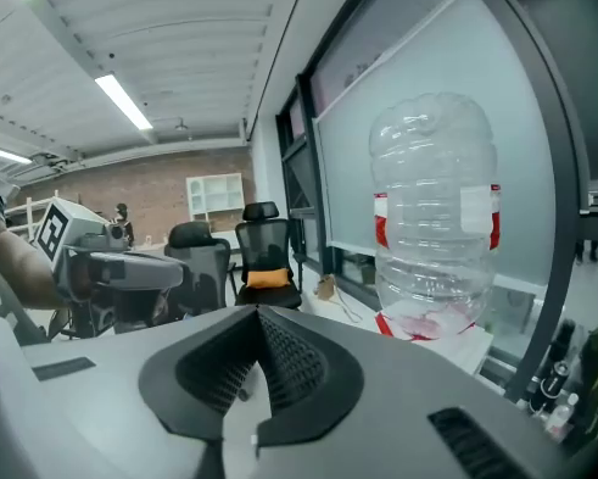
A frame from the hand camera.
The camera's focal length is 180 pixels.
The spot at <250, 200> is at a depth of 3.33 m.
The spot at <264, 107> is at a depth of 2.14 m.
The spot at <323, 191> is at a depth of 1.78 m.
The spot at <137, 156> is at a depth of 2.29 m.
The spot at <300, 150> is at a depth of 2.05 m.
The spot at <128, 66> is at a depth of 0.85 m.
